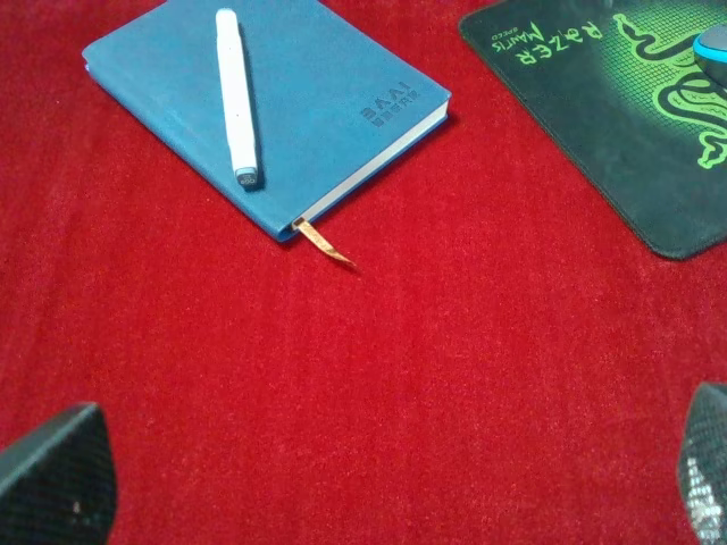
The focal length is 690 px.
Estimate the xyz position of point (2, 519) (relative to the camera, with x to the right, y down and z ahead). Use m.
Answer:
(-0.045, 0.030, 0.085)

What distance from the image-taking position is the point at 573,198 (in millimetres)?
431

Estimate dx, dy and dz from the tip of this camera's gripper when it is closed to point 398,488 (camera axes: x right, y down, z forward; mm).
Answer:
(10, 72, 210)

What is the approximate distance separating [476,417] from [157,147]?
0.863ft

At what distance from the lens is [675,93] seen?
47.5 cm

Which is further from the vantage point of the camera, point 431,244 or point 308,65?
point 308,65

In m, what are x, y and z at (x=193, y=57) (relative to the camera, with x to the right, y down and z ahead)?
(-0.120, -0.149, 0.471)

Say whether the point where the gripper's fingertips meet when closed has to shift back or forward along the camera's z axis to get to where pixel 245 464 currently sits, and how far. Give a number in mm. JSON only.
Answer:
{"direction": "forward", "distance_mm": 214}

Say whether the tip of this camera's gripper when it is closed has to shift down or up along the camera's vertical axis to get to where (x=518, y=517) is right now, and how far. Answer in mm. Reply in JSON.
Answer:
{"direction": "down", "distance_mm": 84}

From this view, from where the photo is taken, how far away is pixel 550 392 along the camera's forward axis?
14.24 inches

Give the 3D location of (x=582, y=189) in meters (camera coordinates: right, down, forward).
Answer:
(0.133, -0.055, 0.435)

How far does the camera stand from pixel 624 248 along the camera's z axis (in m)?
0.412

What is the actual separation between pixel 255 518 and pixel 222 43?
0.310 m

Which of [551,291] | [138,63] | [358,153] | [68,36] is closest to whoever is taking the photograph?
[551,291]

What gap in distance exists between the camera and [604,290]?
0.396 metres

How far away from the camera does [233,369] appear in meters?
0.364

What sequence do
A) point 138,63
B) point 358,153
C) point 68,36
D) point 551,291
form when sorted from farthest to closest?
point 68,36 > point 138,63 > point 358,153 > point 551,291

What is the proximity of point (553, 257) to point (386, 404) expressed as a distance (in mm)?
136

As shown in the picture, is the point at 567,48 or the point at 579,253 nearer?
the point at 579,253

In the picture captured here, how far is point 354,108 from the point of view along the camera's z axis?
1.470ft

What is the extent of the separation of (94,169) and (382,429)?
0.246 metres

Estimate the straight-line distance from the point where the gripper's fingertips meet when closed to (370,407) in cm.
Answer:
23.4

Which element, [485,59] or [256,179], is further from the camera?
[485,59]

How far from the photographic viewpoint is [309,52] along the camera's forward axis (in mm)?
476

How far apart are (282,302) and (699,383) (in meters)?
0.227

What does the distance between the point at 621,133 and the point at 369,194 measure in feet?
0.568

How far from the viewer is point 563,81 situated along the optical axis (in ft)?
1.581
